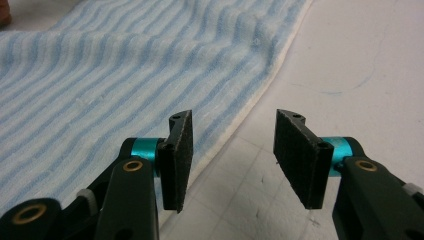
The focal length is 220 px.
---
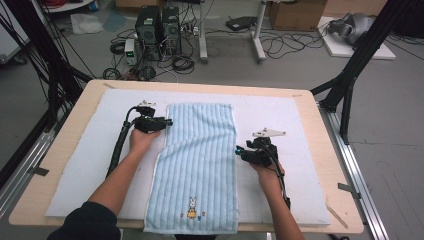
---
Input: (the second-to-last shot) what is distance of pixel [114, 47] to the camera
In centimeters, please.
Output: 21.3 centimeters
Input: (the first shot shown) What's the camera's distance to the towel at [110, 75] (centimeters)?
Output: 19.2 centimeters
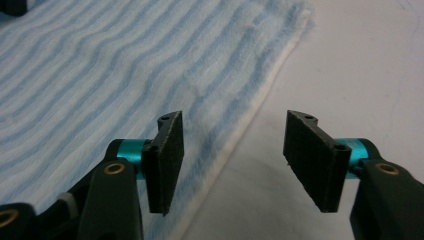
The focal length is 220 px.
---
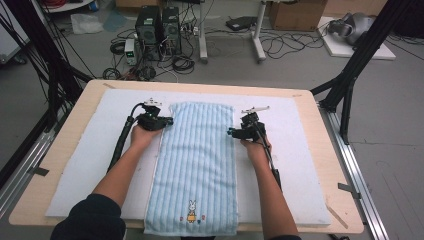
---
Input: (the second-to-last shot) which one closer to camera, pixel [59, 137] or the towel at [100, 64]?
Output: Pixel [59, 137]
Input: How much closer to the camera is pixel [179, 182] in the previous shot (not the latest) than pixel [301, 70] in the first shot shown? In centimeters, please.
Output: 5.4 centimeters
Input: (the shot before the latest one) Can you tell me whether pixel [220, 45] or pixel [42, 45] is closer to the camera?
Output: Pixel [220, 45]
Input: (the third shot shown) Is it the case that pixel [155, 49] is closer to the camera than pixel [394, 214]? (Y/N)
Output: N
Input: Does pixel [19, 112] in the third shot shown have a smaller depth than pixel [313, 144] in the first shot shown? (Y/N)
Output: N
